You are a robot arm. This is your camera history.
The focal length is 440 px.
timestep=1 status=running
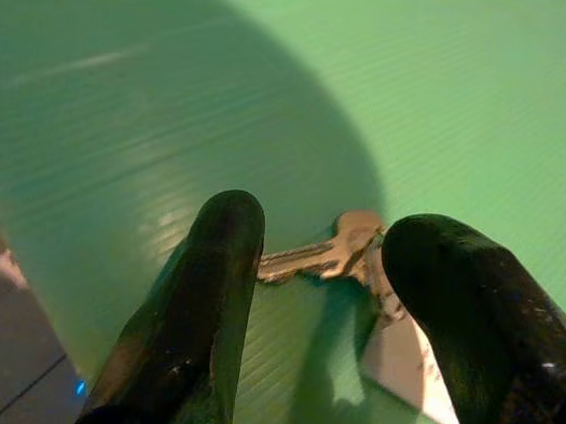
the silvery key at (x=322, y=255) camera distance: 0.116 m
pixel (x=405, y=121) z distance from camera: 0.157 m
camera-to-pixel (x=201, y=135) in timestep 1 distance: 0.125 m
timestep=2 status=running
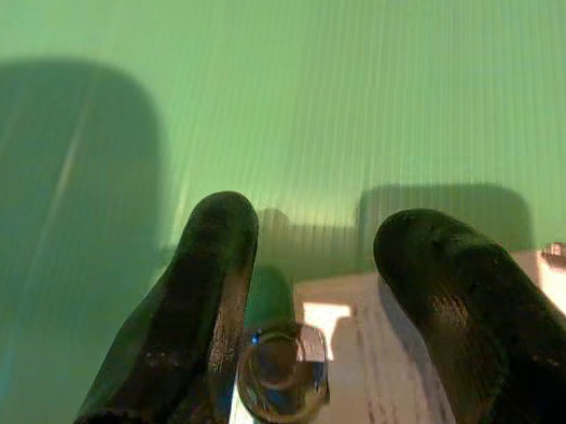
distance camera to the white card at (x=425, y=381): 0.099 m
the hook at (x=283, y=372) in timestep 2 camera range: 0.105 m
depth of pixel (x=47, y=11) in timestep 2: 0.176 m
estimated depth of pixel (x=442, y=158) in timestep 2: 0.130 m
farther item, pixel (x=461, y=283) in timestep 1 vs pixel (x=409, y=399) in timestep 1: pixel (x=409, y=399) in timestep 1
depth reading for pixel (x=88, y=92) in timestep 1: 0.118 m
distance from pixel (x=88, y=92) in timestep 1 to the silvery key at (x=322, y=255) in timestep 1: 0.077 m
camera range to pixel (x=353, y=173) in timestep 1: 0.137 m
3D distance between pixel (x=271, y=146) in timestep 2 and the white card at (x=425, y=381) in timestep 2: 0.081 m
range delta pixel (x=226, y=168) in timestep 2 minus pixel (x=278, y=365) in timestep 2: 0.034 m
